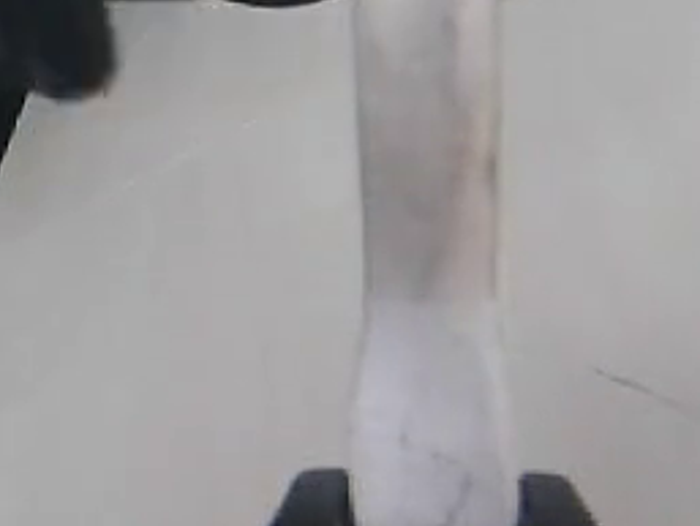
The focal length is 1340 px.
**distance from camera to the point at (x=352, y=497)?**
100 millimetres.

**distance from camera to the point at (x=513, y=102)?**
662 millimetres.

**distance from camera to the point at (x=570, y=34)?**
691 millimetres.

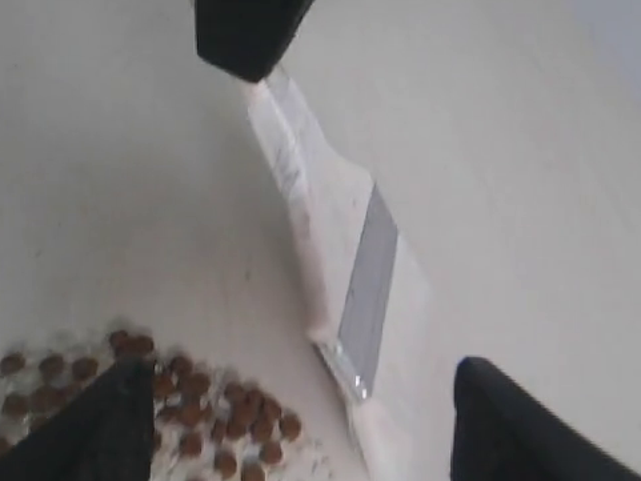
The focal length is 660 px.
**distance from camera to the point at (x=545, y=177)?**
452 millimetres.

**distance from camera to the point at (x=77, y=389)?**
226 millimetres.

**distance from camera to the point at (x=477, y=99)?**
493 millimetres.

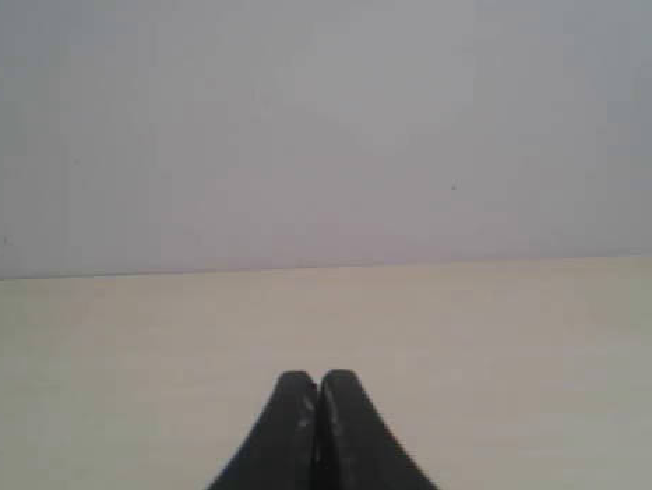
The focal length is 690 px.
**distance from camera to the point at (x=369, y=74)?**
623 millimetres.

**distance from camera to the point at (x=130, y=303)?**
654 millimetres.

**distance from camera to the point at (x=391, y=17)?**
600 millimetres.

